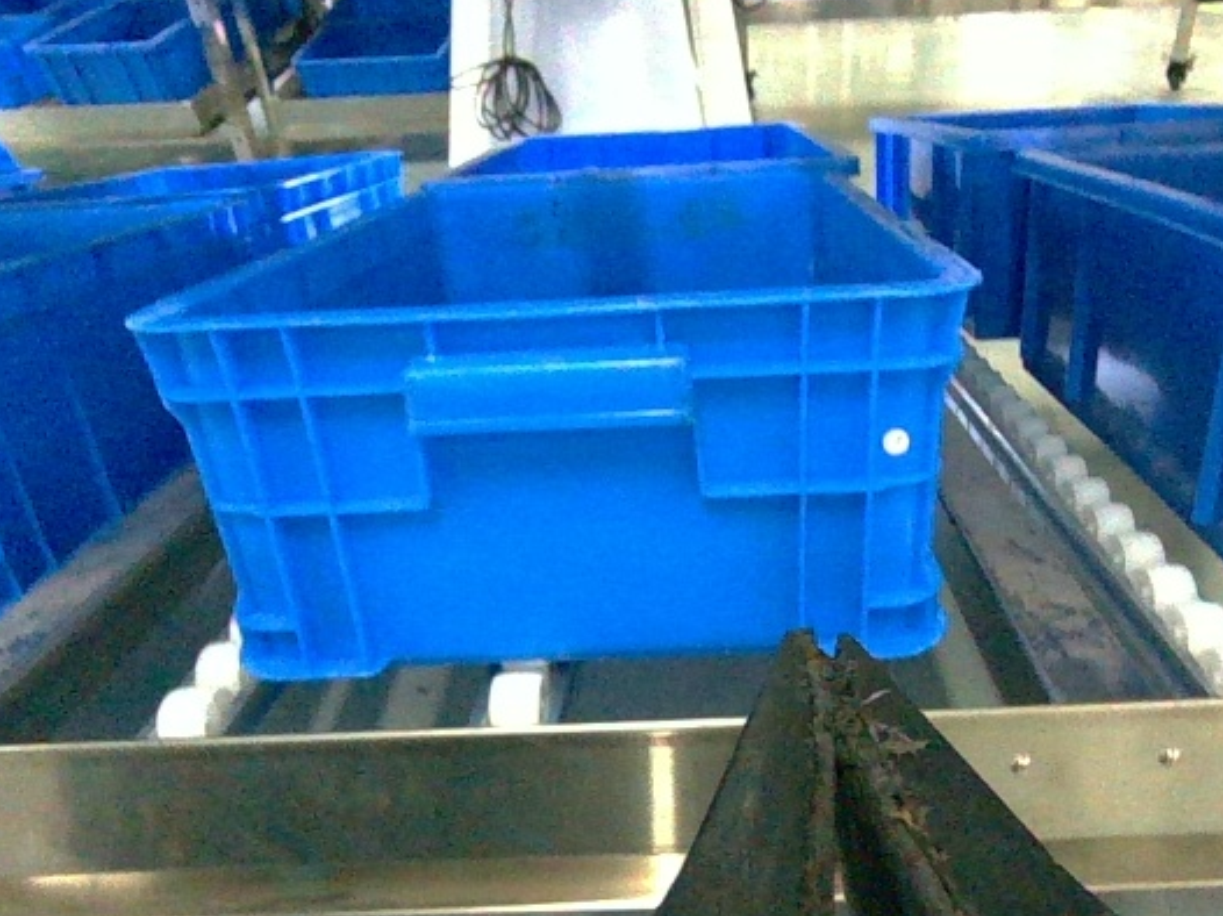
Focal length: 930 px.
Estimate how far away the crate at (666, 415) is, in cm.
36.4
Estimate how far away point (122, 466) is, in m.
0.585
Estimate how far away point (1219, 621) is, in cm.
43.5
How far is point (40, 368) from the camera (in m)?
0.514
